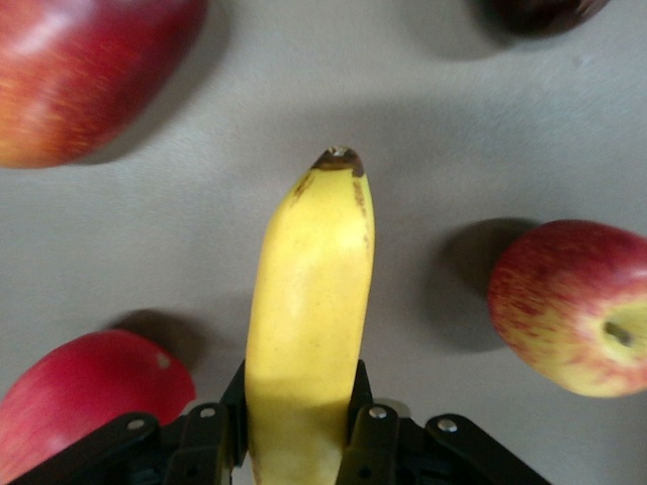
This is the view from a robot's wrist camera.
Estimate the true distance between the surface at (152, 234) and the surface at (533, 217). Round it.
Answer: Around 0.19 meters.
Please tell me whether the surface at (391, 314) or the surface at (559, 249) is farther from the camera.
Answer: The surface at (391, 314).
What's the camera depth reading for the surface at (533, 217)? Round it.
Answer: Around 0.20 meters.
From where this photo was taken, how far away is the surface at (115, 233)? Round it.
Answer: Around 0.20 meters.
